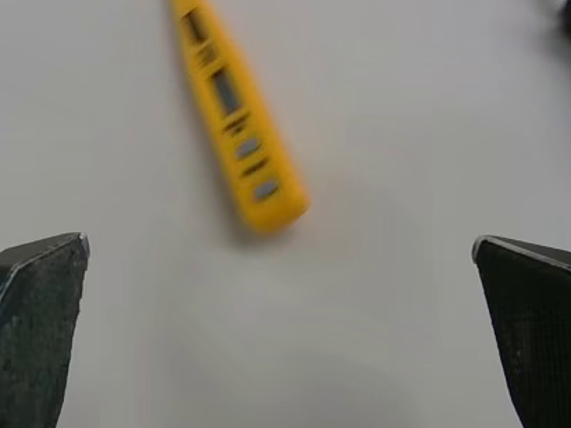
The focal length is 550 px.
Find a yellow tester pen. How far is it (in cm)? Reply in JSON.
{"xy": [266, 185], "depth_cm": 13.9}
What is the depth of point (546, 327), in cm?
7.6
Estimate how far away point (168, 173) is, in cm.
15.2
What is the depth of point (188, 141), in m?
0.16
